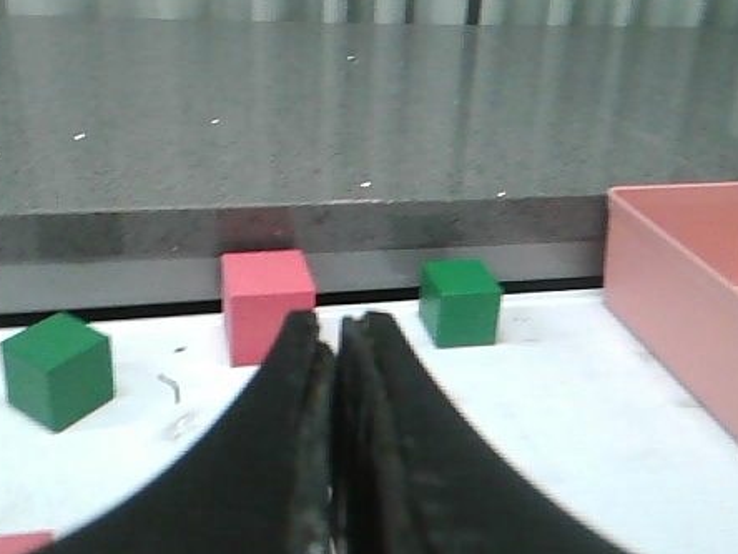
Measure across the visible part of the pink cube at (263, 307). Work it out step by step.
Actual size: about 6.4 cm
Edges: (223, 310), (314, 304)
Size in the image = sqrt((314 - 223)^2 + (310 - 304)^2) = 91 px
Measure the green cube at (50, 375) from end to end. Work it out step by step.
Actual size: about 7.1 cm
Edges: (7, 397), (108, 347)
Size in the image = sqrt((108 - 7)^2 + (397 - 347)^2) = 113 px
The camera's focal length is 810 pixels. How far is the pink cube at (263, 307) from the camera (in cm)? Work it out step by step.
Distance from the camera = focal length * actual size / size in the image = 810 * 6.4 / 91 = 57.0 cm
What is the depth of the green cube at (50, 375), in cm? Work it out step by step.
Distance from the camera = focal length * actual size / size in the image = 810 * 7.1 / 113 = 50.9 cm
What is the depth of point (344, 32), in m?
1.161
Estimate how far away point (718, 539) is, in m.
0.458
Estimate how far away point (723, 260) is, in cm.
70.5
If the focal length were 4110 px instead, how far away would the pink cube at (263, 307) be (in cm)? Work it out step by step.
Distance from the camera = focal length * actual size / size in the image = 4110 * 6.4 / 91 = 289.1 cm
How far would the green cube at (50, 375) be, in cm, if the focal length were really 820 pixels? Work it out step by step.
Distance from the camera = focal length * actual size / size in the image = 820 * 7.1 / 113 = 51.5 cm
